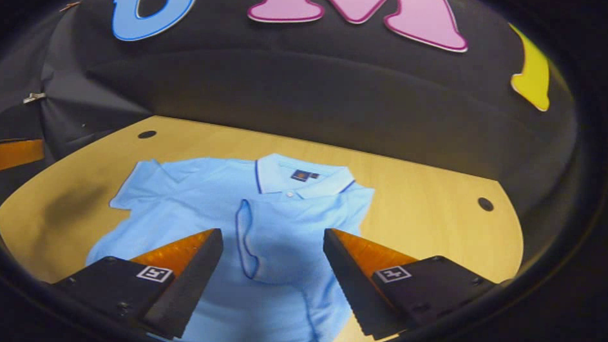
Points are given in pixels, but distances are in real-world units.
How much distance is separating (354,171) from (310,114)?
0.526 ft

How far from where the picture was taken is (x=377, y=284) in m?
0.075

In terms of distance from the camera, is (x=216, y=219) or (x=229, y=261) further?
(x=216, y=219)

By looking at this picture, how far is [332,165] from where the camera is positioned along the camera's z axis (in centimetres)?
41.2

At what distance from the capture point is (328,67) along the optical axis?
1.043 feet

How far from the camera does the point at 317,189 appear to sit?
0.337m

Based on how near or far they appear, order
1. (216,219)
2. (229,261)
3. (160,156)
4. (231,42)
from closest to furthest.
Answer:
(229,261)
(216,219)
(231,42)
(160,156)

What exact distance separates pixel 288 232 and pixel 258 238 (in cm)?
4.1

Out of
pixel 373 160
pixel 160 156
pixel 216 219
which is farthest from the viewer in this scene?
pixel 373 160

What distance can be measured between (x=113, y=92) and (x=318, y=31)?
602mm

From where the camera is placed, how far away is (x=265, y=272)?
20.5cm

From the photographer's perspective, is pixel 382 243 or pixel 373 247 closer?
pixel 373 247

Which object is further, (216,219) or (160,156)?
(160,156)

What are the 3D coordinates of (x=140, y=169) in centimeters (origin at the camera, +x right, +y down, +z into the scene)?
(-29.2, 0.4, 28.6)

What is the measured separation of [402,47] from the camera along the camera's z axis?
0.255 meters

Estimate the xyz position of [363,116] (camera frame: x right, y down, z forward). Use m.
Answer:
(0.123, -0.121, 0.388)

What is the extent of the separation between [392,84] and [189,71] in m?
0.437

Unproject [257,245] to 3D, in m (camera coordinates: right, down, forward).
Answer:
(-0.053, 0.104, 0.232)

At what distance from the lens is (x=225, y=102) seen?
0.429 meters

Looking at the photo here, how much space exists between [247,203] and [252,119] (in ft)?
0.859

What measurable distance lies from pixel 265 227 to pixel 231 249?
5.6cm

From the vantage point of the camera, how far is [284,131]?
0.466 metres

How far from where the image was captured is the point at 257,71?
13.76 inches
